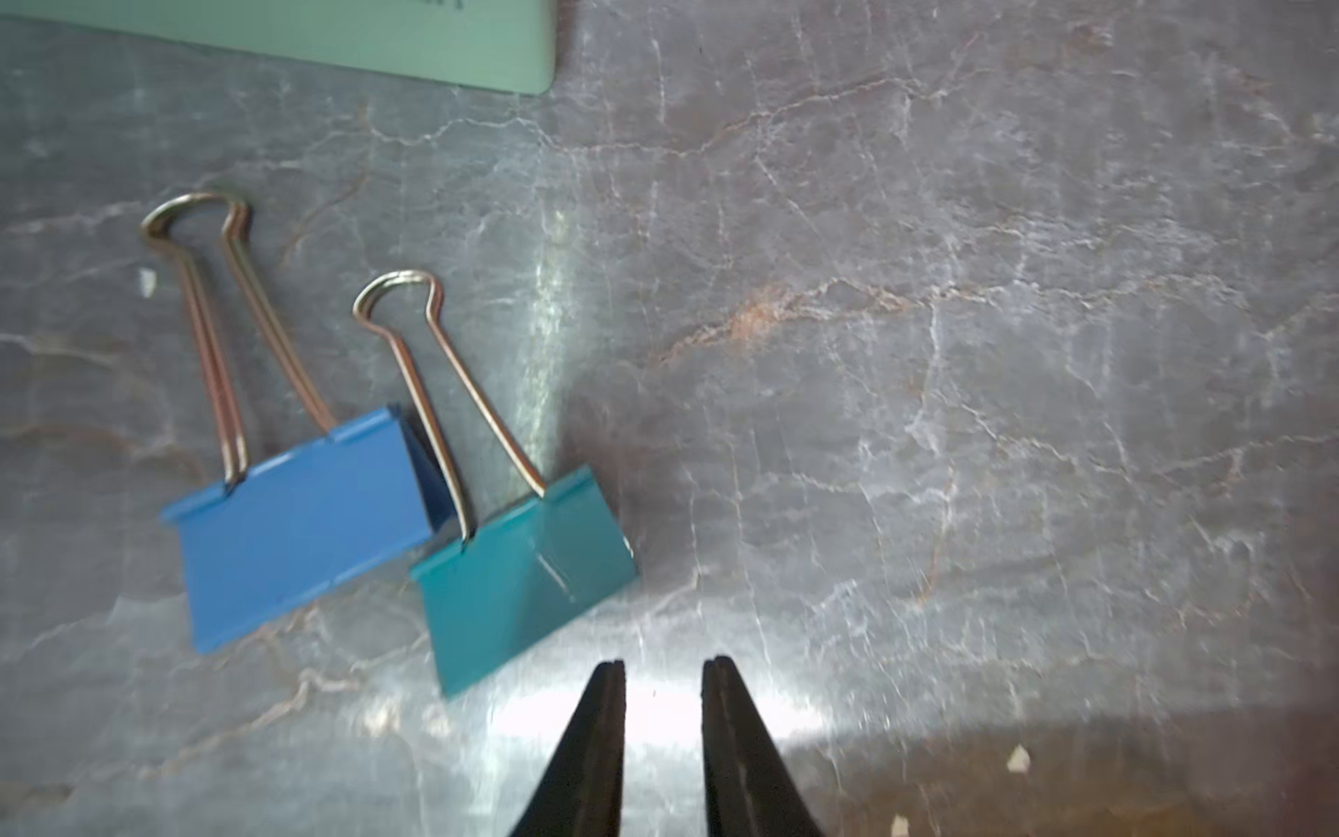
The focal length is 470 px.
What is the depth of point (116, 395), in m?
0.11
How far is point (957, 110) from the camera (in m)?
0.15
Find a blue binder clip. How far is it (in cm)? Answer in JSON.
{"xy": [304, 518], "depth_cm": 10.5}
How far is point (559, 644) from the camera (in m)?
0.13
